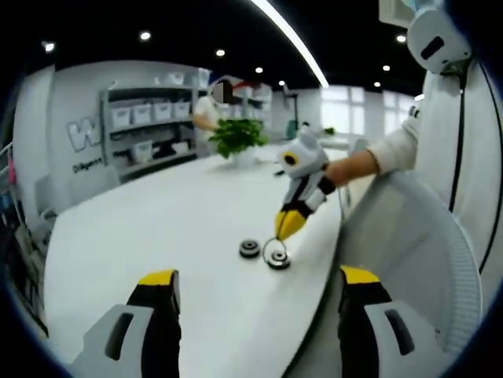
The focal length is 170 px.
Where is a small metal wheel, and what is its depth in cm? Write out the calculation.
Pixel: (248, 247)
Endpoints: (239, 248), (260, 248)
Size in the image = 260 - 239 = 21 px
True size ≈ 4.1 cm
Distance = focal length * true size / size in the image = 170 * 4.1 / 21 = 33.2 cm
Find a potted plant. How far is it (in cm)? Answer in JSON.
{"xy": [236, 137], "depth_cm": 89.3}
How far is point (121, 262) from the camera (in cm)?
26.6
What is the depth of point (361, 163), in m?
0.29
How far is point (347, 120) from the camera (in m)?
4.04
